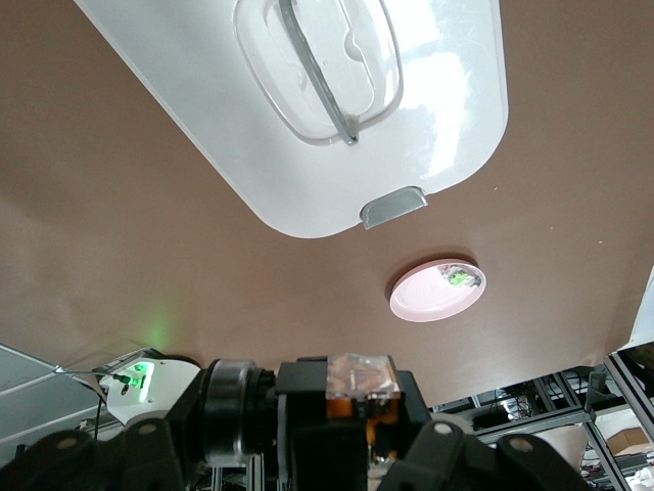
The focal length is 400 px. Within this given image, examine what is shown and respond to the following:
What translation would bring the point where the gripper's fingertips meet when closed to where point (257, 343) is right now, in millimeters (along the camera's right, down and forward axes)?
(-144, 134, 671)

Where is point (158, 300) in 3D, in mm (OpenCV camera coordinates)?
(-298, 88, 687)

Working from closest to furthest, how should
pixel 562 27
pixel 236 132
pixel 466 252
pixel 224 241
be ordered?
pixel 236 132 → pixel 562 27 → pixel 224 241 → pixel 466 252

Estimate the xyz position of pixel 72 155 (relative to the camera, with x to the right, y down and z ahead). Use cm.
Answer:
(-30.6, -11.1, 46.6)

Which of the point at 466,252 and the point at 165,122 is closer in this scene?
the point at 165,122

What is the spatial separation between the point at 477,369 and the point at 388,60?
1015mm

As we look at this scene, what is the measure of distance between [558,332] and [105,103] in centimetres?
106.6

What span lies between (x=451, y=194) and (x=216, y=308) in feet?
1.491

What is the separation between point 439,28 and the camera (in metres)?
0.265

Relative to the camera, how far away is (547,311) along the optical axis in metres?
0.904

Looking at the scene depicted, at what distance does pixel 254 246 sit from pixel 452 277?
364 mm

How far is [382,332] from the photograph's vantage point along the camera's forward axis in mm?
872

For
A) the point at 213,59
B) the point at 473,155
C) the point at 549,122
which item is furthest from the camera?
the point at 549,122

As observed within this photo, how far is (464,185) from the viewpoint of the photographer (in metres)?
0.581

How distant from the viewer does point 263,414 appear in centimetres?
12.6

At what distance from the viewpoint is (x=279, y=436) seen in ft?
0.393

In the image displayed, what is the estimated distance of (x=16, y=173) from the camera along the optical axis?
0.473 metres

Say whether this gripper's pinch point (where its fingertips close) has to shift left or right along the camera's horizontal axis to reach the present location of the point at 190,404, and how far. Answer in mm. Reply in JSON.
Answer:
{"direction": "left", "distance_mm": 35}

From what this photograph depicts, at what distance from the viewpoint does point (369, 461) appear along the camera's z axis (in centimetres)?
12.6

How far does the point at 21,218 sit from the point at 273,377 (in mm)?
554

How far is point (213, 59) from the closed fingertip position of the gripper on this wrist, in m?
0.224

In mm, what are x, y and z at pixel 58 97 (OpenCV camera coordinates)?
(-287, -161, 414)

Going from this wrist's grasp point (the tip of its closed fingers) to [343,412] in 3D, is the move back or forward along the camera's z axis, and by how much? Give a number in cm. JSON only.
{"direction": "back", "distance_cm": 4.2}

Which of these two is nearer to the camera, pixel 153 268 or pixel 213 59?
pixel 213 59

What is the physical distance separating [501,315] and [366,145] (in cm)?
70.4

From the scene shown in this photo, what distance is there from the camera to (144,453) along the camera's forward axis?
9.9 cm

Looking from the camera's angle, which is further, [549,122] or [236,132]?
[549,122]
